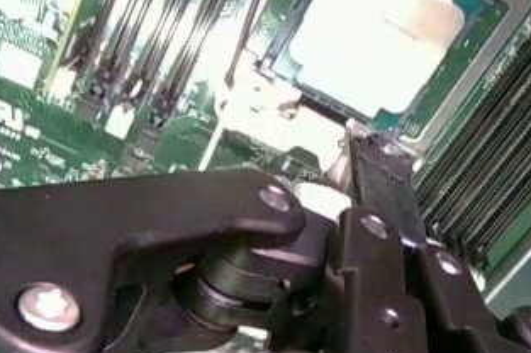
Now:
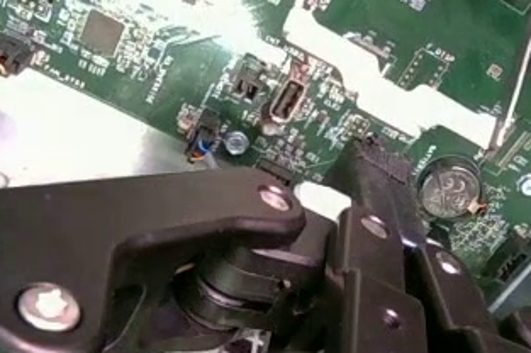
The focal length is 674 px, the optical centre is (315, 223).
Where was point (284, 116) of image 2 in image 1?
hidden
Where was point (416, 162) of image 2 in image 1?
hidden
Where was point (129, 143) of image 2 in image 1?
hidden
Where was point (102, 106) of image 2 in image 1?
hidden
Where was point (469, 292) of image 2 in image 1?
on the gripper
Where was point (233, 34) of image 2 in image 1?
hidden
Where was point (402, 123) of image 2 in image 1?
hidden
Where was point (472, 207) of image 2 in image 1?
hidden
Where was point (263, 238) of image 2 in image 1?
on the gripper
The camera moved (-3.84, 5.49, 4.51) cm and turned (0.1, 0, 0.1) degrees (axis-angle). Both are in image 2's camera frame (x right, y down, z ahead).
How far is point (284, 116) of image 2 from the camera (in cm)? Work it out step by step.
Same point in image 1: hidden, so can't triangulate
Estimated depth ≈ 20.5 cm
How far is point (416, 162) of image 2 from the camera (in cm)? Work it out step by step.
Same point in image 1: hidden, so can't triangulate
Estimated depth ≈ 22.7 cm
